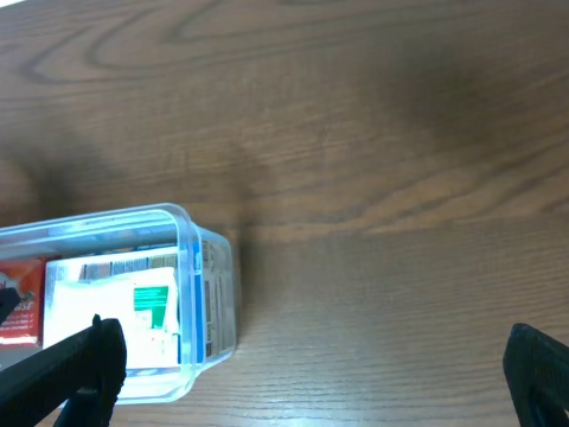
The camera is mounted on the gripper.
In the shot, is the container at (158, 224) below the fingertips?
no
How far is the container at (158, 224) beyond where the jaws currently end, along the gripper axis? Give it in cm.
about 19.3 cm
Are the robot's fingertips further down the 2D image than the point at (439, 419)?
no
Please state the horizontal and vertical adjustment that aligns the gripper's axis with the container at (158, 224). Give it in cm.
left: 12.2 cm, then down: 6.1 cm
